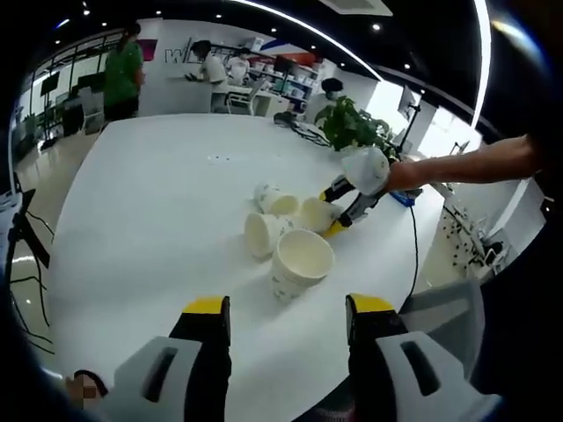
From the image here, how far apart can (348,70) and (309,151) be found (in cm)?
654.8

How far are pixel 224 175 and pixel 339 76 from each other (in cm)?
706.9

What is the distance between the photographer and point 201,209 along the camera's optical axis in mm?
353

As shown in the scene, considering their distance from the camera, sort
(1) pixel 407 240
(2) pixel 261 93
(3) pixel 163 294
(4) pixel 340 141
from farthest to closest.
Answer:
(2) pixel 261 93, (4) pixel 340 141, (1) pixel 407 240, (3) pixel 163 294

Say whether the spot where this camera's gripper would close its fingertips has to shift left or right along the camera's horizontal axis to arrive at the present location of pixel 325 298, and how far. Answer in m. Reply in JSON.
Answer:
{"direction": "right", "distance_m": 0.068}

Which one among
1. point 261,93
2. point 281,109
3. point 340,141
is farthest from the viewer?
point 281,109

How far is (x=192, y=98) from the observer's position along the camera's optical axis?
809 millimetres

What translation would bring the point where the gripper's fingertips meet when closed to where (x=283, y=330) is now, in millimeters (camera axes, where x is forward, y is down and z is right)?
(100, 120, -1)

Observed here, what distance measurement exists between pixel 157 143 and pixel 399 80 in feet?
21.107

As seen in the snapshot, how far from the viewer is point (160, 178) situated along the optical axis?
14.95 inches

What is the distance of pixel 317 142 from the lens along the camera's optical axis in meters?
0.973

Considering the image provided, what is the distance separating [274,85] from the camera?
3.805 metres

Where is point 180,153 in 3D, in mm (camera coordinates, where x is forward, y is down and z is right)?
(492, -176, -329)

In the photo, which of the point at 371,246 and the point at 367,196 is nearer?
the point at 367,196

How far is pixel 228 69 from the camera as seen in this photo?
2884 mm

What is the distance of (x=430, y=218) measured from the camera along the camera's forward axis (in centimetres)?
74.3

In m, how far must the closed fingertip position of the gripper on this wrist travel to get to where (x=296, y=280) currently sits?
0.076

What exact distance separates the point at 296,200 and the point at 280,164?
27.3 centimetres

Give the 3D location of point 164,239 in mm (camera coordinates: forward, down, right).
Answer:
(270, 51, -213)

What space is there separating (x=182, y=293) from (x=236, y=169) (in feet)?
1.232

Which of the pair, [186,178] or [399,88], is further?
[399,88]

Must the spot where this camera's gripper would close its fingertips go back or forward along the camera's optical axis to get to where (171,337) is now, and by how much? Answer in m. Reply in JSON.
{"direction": "back", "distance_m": 0.069}

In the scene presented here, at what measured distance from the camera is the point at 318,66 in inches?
189.90

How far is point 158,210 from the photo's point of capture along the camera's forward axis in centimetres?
31.1

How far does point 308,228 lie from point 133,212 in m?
0.366

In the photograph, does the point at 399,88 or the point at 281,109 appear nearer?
the point at 281,109

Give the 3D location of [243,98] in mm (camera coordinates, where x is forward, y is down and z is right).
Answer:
(2406, -1685, -655)
